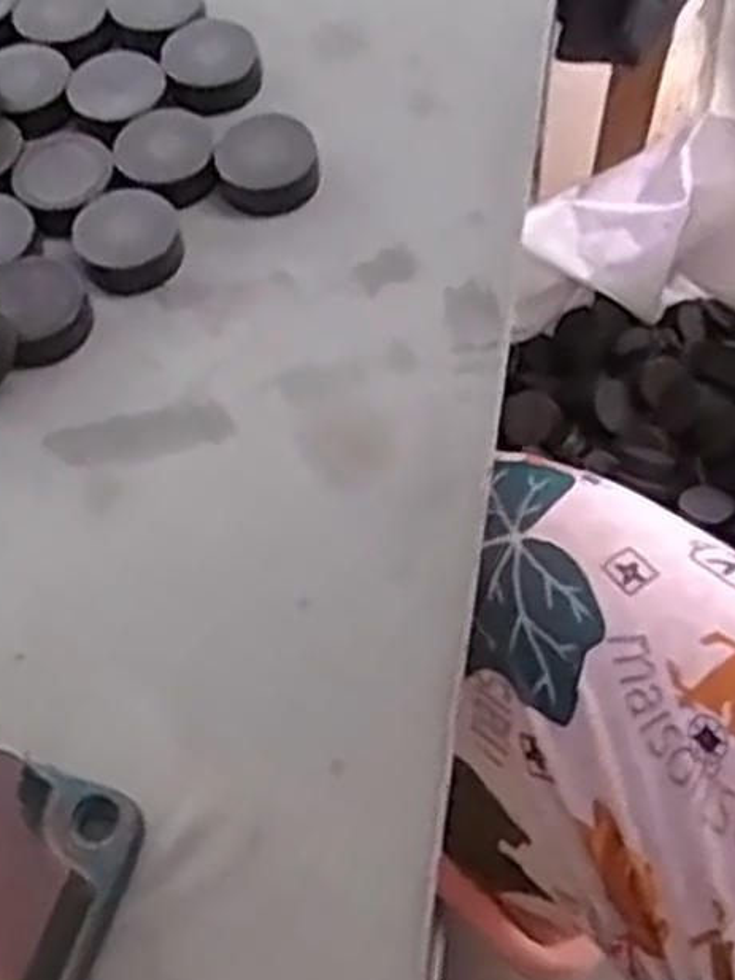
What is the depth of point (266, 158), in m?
0.405
